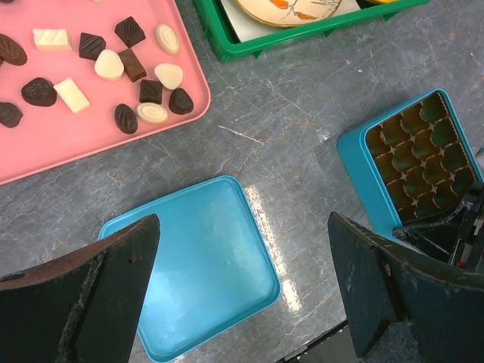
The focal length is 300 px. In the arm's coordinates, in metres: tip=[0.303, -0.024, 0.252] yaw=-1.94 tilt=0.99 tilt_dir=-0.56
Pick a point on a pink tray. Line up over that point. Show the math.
Pink tray: pixel (91, 136)
Going straight down, the gripper lands at: (193, 212)
Error right in the image ≈ -0.121 m
Error up in the image ≈ 0.091 m
Image right, in the arm's axes = (cos(yaw), sin(yaw)) = (cos(-1.94), sin(-1.94)) = (-0.361, -0.933)
Image up, in the arm's axes = (-sin(yaw), cos(yaw)) = (0.933, -0.361)
Move = error right * image right + error up * image up = -0.121 * (-0.361, -0.933) + 0.091 * (0.933, -0.361) = (0.129, 0.080) m
Target = tip + move = (0.303, -0.024) + (0.129, 0.080) = (0.432, 0.056) m
Distance to move = sqrt(0.129^2 + 0.080^2) = 0.152 m
Already lined up (within 0.02 m)? 0.152 >= 0.02, so no
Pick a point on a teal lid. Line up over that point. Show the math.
Teal lid: pixel (197, 265)
Going straight down, the gripper lands at: (193, 212)
Error right in the image ≈ 0.006 m
Error up in the image ≈ -0.067 m
Image right, in the arm's axes = (cos(yaw), sin(yaw)) = (cos(-1.94), sin(-1.94)) = (-0.361, -0.933)
Image up, in the arm's axes = (-sin(yaw), cos(yaw)) = (0.933, -0.361)
Move = error right * image right + error up * image up = 0.006 * (-0.361, -0.933) + (-0.067) * (0.933, -0.361) = (-0.065, 0.019) m
Target = tip + move = (0.303, -0.024) + (-0.065, 0.019) = (0.238, -0.005) m
Distance to move = sqrt((-0.065)^2 + 0.019^2) = 0.068 m
Already lined up (within 0.02 m)? 0.068 >= 0.02, so no
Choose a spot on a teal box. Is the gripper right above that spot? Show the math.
Teal box: pixel (416, 159)
Going straight down, the gripper lands at: (193, 212)
Error right in the image ≈ 0.326 m
Error up in the image ≈ 0.075 m
Image right, in the arm's axes = (cos(yaw), sin(yaw)) = (cos(-1.94), sin(-1.94)) = (-0.361, -0.933)
Image up, in the arm's axes = (-sin(yaw), cos(yaw)) = (0.933, -0.361)
Move = error right * image right + error up * image up = 0.326 * (-0.361, -0.933) + 0.075 * (0.933, -0.361) = (-0.048, -0.331) m
Target = tip + move = (0.303, -0.024) + (-0.048, -0.331) = (0.255, -0.355) m
Distance to move = sqrt((-0.048)^2 + (-0.331)^2) = 0.334 m
Lined up (within 0.02 m)? 0.334 >= 0.02, so no
